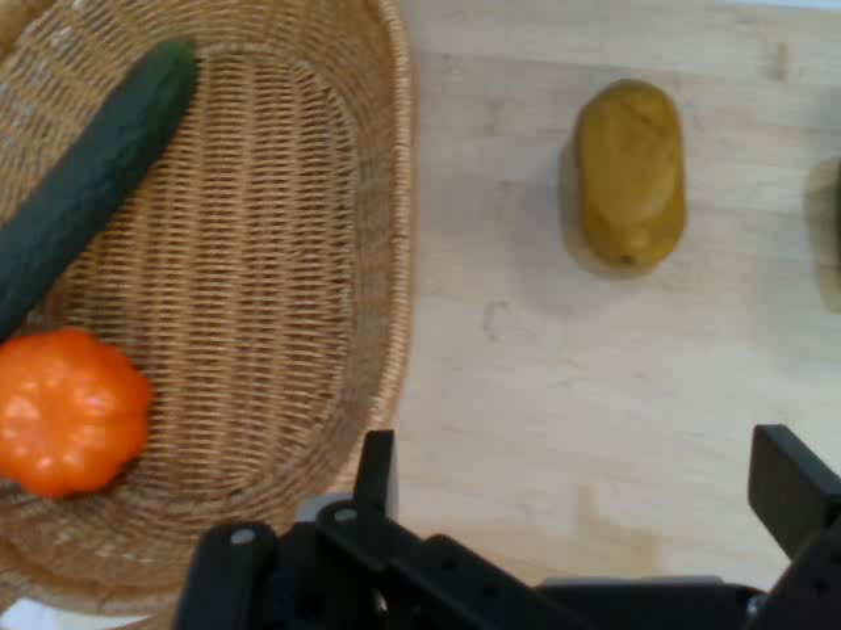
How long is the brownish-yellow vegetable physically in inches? ~3.6 inches
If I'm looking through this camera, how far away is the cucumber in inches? ~16.3 inches
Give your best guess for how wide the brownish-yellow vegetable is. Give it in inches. ~1.9 inches
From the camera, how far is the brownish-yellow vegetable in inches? ~14.4 inches
